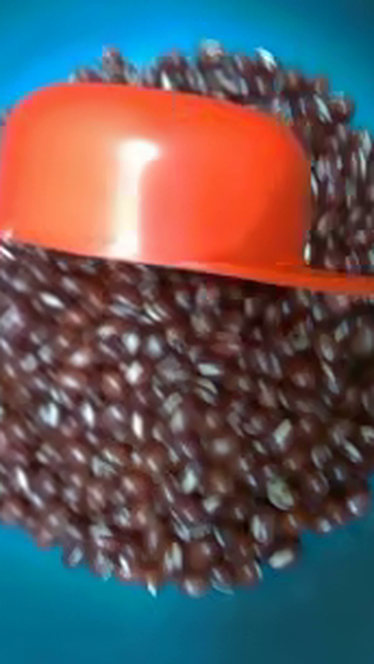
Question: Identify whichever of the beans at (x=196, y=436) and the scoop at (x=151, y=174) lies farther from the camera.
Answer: beans

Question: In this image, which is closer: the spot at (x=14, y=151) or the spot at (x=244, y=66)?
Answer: spot at (x=14, y=151)

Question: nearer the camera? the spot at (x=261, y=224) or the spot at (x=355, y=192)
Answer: spot at (x=261, y=224)

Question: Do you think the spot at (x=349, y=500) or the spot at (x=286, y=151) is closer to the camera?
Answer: spot at (x=286, y=151)

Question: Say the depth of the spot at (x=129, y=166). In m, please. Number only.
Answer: 0.125

